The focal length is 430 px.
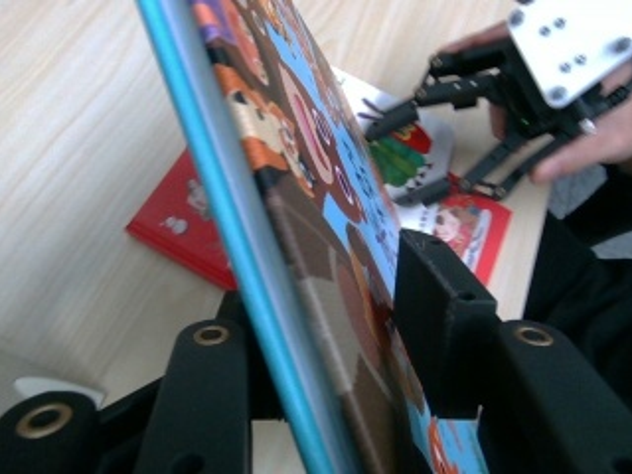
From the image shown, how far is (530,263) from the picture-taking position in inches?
14.33

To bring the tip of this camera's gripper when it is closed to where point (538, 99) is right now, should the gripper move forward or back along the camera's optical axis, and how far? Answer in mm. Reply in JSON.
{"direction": "forward", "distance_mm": 135}

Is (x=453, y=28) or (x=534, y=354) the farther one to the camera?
(x=453, y=28)

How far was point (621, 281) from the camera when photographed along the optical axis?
476 millimetres

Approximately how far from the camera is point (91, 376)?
0.826 feet

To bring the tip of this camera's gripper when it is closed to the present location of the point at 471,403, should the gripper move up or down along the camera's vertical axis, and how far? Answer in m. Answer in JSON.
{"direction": "down", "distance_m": 0.024}

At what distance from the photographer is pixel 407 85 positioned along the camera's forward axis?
0.381m

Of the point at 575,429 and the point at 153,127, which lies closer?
the point at 575,429

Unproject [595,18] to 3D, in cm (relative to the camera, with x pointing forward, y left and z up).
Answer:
(20.5, -13.3, 10.4)

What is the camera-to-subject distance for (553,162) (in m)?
0.264

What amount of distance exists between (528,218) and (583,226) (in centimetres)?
27.4

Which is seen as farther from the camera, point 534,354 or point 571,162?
point 571,162

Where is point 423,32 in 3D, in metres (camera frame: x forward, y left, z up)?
(0.404, -0.101, 0.193)

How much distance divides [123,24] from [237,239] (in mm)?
336

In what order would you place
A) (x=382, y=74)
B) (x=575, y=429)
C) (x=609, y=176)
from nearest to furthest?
(x=575, y=429) < (x=382, y=74) < (x=609, y=176)

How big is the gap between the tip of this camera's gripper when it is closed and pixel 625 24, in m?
0.195

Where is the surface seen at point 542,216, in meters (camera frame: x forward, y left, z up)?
(0.382, -0.200, 0.018)

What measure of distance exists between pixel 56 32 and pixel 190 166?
143 mm

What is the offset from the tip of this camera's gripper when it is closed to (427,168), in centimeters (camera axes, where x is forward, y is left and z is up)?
(22.0, -7.9, 6.0)

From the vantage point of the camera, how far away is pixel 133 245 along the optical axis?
10.98 inches

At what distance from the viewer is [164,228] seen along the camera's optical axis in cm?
27.7

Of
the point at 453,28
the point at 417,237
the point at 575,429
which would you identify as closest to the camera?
the point at 575,429

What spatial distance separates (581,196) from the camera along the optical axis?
51.01 inches

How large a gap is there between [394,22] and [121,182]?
28.3 centimetres

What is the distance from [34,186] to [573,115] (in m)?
0.331

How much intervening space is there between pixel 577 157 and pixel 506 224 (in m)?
0.097

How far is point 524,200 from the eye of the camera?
1.249 feet
